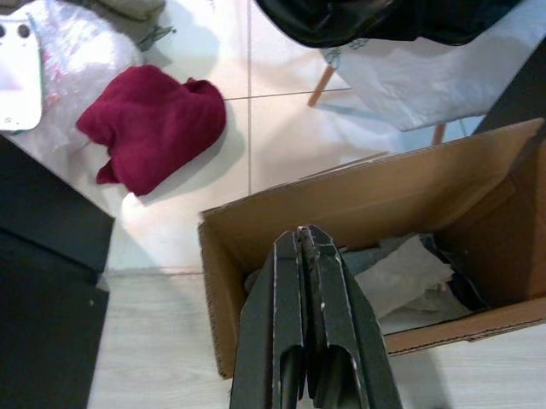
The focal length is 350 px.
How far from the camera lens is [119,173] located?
2.676 ft

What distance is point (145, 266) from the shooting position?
76.9 centimetres

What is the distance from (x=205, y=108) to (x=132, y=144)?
0.189 meters

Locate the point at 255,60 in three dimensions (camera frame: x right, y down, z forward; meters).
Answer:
(-0.057, -0.417, 1.023)

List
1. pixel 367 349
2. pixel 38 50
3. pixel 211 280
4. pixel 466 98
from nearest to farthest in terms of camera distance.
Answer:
1. pixel 367 349
2. pixel 211 280
3. pixel 466 98
4. pixel 38 50

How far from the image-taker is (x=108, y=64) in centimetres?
78.5

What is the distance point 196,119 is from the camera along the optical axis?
32.80 inches

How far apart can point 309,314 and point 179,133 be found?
31.34 inches

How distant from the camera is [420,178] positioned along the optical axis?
0.432 metres

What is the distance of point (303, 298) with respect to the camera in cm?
7.6

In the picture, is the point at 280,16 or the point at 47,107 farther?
the point at 47,107

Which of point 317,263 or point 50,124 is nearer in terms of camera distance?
point 317,263

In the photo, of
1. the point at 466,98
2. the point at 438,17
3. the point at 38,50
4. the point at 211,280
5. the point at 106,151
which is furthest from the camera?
the point at 106,151

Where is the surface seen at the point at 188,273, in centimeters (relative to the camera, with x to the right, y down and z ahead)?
(-18.6, 15.4, 75.6)

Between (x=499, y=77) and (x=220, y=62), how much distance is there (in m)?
0.736

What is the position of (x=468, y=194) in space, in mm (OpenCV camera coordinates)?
(286, -11, 513)

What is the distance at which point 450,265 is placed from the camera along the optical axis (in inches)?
23.69

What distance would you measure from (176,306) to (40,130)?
0.477 metres

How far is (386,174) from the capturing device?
1.317ft

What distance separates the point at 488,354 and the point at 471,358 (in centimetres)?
3.4

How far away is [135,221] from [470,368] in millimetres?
763

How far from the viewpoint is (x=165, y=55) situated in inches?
41.55

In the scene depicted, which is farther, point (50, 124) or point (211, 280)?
point (50, 124)
